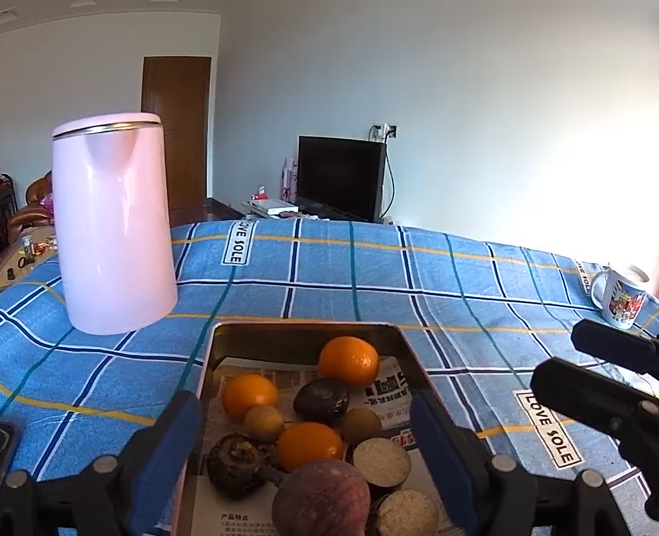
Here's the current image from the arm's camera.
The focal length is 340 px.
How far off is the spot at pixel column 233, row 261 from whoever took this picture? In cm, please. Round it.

43 centimeters, roughly.

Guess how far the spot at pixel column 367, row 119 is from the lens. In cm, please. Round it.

Around 187 centimeters.

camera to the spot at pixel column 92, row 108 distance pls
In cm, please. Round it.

Somewhere near 288 centimeters.

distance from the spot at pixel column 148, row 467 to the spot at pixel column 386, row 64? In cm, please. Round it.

Straight line: 204 centimeters.

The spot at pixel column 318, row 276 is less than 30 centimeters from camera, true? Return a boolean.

false

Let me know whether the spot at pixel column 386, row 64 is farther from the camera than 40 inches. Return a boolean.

true

